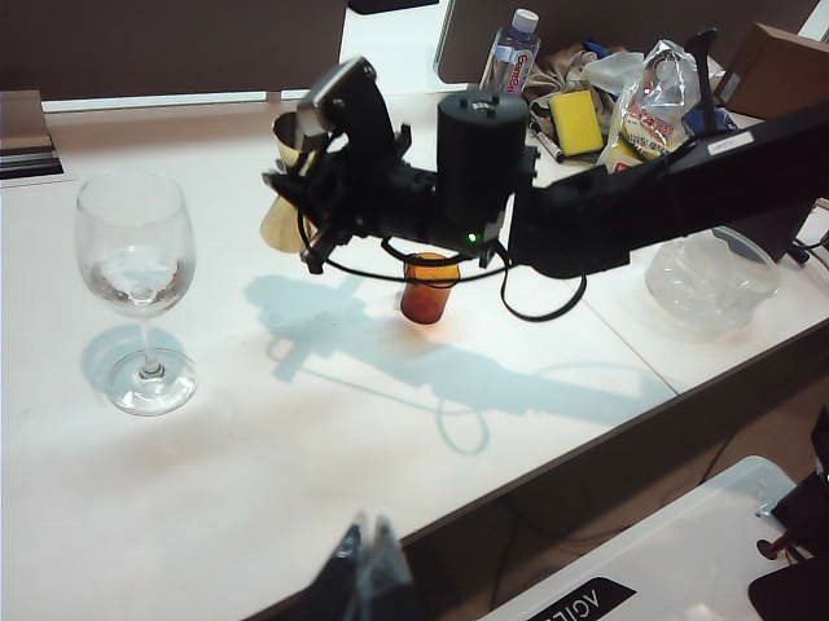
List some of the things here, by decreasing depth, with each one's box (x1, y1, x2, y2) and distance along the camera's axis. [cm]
- brown cardboard box: [715, 23, 829, 119], 134.3 cm
- brown cloth: [523, 44, 614, 137], 108.8 cm
- yellow sponge: [549, 91, 604, 155], 101.6 cm
- silver plastic bag: [600, 40, 699, 172], 97.6 cm
- clear plastic bottle: [479, 9, 540, 94], 80.0 cm
- amber glass cup: [400, 252, 460, 325], 64.5 cm
- clear wine glass: [75, 173, 196, 415], 39.6 cm

